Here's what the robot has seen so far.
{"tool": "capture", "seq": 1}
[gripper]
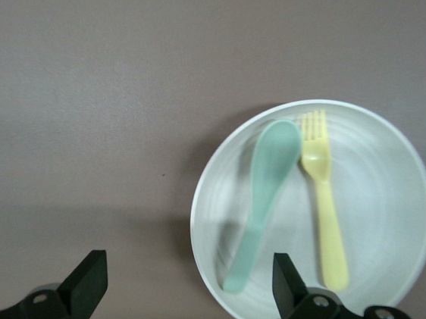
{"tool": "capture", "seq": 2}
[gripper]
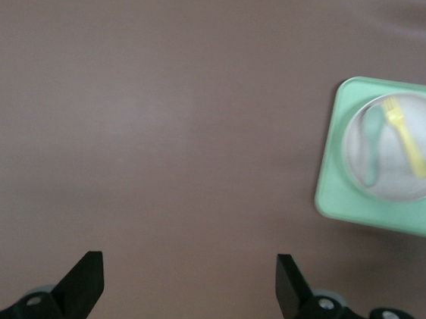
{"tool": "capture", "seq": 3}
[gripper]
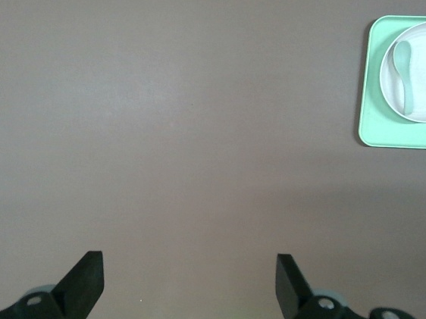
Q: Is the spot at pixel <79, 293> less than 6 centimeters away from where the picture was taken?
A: nope
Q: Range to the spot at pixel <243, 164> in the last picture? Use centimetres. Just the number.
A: 65.5
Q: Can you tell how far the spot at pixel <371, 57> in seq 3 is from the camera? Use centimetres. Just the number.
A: 61.5
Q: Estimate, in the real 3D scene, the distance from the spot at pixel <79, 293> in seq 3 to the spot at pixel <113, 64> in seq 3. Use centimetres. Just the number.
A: 60.0
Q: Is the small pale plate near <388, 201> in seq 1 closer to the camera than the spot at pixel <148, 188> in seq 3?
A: yep
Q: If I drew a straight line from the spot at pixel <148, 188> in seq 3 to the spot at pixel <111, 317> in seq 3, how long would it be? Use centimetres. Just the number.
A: 34.3
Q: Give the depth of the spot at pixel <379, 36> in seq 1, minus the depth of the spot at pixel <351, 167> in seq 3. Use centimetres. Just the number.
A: -39.3
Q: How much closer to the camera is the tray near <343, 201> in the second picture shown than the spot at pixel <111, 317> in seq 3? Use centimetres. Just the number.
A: 15.3
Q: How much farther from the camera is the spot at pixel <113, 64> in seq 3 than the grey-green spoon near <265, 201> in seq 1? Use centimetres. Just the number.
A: 39.6
